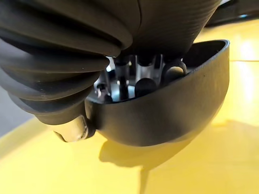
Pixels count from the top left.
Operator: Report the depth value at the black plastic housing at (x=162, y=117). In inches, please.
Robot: 2.9 inches.
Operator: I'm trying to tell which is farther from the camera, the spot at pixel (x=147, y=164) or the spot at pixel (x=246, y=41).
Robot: The spot at pixel (x=246, y=41).
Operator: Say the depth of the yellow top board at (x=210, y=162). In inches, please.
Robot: 3.5 inches.
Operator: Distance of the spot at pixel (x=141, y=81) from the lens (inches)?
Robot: 3.3 inches.
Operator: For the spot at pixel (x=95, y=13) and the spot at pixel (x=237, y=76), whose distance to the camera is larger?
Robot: The spot at pixel (x=237, y=76).
